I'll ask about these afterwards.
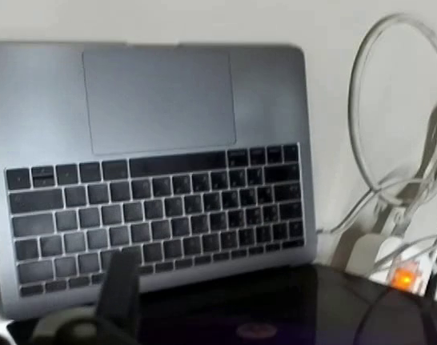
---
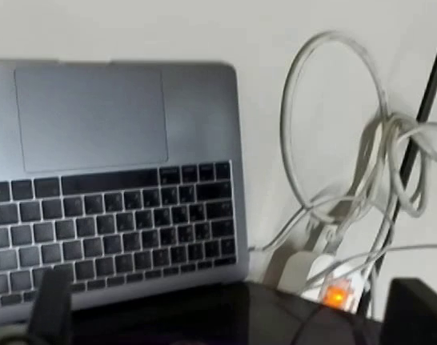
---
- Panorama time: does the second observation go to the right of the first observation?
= yes
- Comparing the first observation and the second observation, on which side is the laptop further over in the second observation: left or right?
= left
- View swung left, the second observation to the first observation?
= yes
